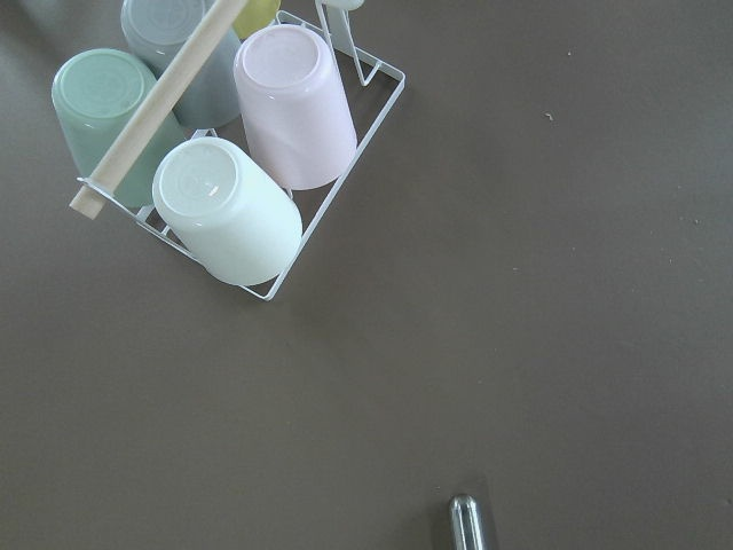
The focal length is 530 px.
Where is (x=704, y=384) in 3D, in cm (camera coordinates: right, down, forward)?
(26.4, 8.3, 41.5)

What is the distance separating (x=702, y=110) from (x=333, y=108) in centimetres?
34.1

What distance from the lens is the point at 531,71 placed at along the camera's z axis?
46.8 cm

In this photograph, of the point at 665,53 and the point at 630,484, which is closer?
the point at 630,484

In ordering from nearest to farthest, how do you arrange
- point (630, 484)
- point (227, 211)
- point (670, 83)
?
1. point (227, 211)
2. point (630, 484)
3. point (670, 83)

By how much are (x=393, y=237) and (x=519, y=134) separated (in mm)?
142

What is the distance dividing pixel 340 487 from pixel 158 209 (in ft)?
0.819

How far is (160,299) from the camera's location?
0.440 meters

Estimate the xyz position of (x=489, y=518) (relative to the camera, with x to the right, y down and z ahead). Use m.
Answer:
(0.092, 0.181, 0.402)

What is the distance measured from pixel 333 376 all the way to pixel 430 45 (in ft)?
0.991

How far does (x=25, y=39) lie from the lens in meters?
0.488

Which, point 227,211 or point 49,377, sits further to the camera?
point 49,377

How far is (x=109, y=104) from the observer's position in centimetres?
29.9

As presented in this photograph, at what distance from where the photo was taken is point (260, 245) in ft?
1.047

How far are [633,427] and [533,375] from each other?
0.085m

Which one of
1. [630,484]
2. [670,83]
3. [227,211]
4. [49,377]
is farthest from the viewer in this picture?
[670,83]

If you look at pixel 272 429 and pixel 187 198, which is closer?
pixel 187 198

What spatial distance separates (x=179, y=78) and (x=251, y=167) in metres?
0.061

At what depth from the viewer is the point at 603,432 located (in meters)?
0.411

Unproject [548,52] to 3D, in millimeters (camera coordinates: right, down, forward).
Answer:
(160, -200, 471)

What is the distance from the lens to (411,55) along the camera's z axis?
47.4 cm

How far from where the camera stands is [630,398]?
1.362 ft

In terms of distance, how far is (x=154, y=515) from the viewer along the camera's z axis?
40.9cm
